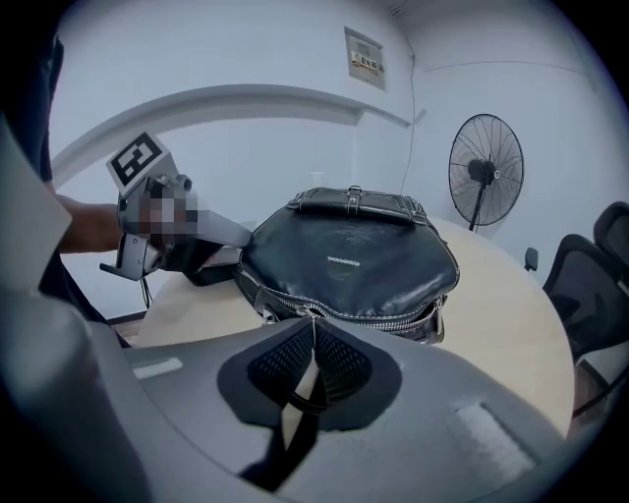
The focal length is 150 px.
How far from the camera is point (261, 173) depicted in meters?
0.926

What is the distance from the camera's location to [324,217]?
0.239 meters

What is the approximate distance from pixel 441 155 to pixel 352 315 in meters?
1.655

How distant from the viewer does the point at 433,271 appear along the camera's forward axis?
121 mm

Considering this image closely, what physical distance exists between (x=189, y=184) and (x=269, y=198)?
36.03 inches

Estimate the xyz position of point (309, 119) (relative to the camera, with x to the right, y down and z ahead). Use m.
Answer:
(-0.040, -0.938, 0.879)

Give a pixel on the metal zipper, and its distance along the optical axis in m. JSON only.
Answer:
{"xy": [398, 325], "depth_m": 0.109}

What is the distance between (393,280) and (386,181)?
5.154 feet

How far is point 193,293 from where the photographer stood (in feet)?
0.747

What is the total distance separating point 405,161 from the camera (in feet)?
4.135

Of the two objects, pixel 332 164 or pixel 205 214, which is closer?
pixel 205 214

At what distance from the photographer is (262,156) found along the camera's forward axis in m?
0.880

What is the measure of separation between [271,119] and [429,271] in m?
1.173

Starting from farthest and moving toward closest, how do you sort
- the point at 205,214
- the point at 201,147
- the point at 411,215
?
the point at 201,147, the point at 411,215, the point at 205,214

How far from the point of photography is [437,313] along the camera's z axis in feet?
0.391

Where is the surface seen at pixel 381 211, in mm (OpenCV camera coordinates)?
(105, -57, 217)

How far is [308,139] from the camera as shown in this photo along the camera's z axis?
94.8 centimetres

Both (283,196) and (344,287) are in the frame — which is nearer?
(344,287)

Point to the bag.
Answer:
(354,260)

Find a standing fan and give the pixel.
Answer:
(484, 172)
